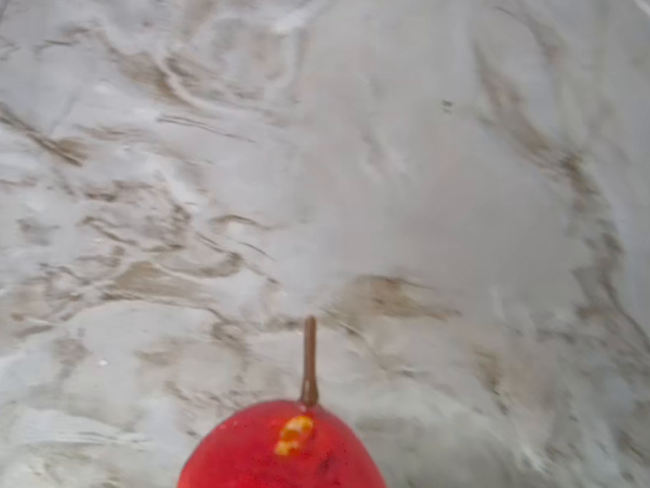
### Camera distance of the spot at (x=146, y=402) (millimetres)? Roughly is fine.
265 millimetres

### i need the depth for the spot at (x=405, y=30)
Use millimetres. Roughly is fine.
324 millimetres

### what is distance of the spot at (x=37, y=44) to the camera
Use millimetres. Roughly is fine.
300 millimetres

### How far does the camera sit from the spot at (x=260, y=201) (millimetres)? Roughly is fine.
294 millimetres

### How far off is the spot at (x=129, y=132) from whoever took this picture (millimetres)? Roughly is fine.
295 millimetres

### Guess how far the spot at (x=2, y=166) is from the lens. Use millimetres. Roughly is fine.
283 millimetres

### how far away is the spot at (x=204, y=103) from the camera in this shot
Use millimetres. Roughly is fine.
303 millimetres

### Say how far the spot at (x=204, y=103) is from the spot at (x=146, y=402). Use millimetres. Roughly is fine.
151 millimetres

